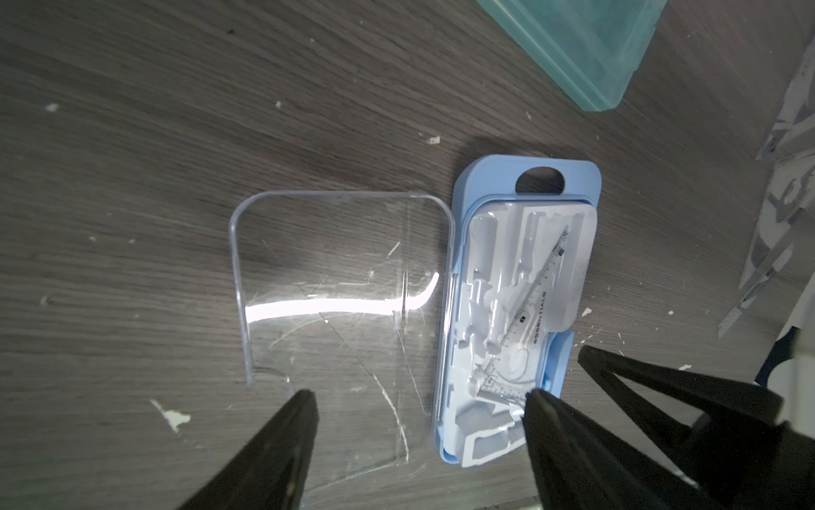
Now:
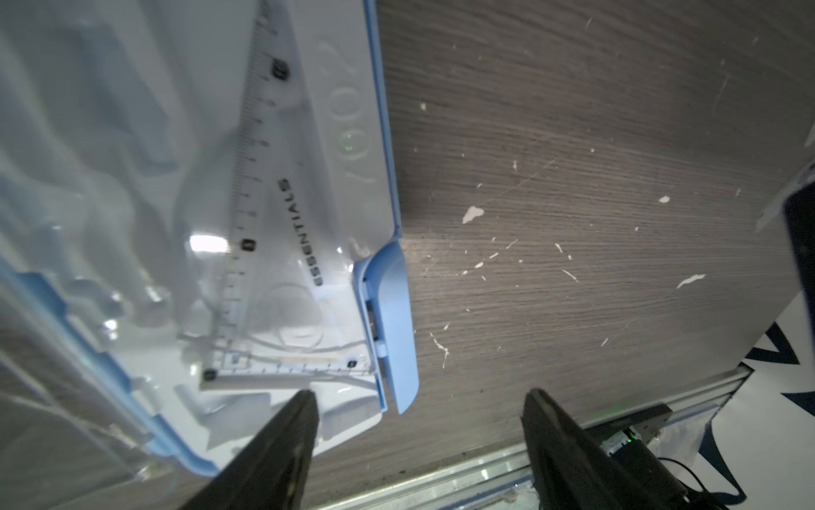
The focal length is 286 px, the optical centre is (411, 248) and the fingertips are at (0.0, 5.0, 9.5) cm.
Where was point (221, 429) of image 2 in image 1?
[468, 425]
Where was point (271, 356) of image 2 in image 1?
[500, 382]
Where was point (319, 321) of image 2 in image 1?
[525, 364]
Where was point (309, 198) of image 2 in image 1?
[549, 301]
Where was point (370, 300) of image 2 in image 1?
[548, 355]
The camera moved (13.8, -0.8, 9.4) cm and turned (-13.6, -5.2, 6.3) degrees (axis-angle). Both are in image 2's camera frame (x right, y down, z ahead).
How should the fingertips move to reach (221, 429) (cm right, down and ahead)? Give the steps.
In image 1: (468, 425)
Lens distortion: small
Without the rotation = (468, 425) rotated by (13.6, 5.2, -6.3) degrees = (502, 337)
Shift in x = 502 - 221 = 281 px
Pixels from centre = 502 - 411 = 91 px
Depth = (focal length * move right - pixels from centre * move ahead) / shift = (286 * 13.8 - 91 * 9.4) / 281 = (3946.8 - 855.4) / 281 = 3091.4 / 281 = 11.0 cm
Right of the camera ~ -7.4 cm
Down from the camera ~ 6.6 cm
Offset = (right, down, depth) - fingertips = (-7.4, 6.6, 11.0) - (0.0, 5.0, 9.5) = (-7.4, 1.6, 1.5) cm
Would closing now pinch that exact spot? no
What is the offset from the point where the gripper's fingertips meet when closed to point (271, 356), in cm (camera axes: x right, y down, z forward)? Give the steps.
In image 1: (500, 382)
Lens distortion: small
Without the rotation = (500, 382) rotated by (13.6, 5.2, -6.3) degrees = (532, 298)
Shift in x = 532 - 271 = 261 px
Pixels from centre = 532 - 411 = 121 px
Depth = (focal length * move right - pixels from centre * move ahead) / shift = (286 * 13.8 - 121 * 9.4) / 261 = (3946.8 - 1137.4) / 261 = 2809.4 / 261 = 10.8 cm
Right of the camera ~ -5.3 cm
Down from the camera ~ 3.9 cm
Offset = (right, down, depth) - fingertips = (-5.3, 3.9, 10.8) - (0.0, 5.0, 9.5) = (-5.3, -1.1, 1.3) cm
Would closing now pinch that exact spot? no
